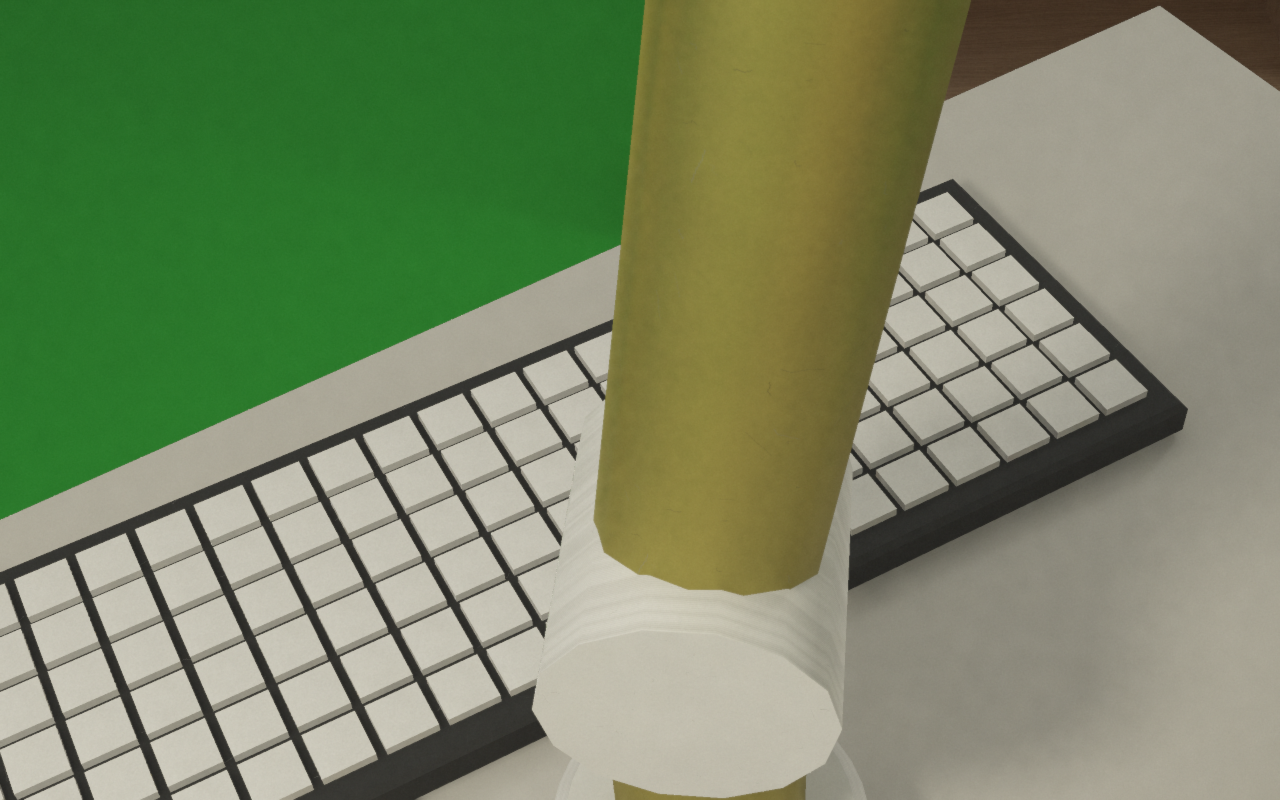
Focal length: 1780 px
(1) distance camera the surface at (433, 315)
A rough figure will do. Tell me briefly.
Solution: Looks like 68 inches.
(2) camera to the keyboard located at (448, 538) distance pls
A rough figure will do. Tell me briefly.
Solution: Estimated at 21 inches.
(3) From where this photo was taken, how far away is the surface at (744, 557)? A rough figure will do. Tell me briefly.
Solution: 13 inches.
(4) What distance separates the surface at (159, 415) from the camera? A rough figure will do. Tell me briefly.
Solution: It's 65 inches away.
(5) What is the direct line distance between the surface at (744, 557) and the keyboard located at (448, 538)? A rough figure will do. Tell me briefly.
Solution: Estimated: 9 inches.
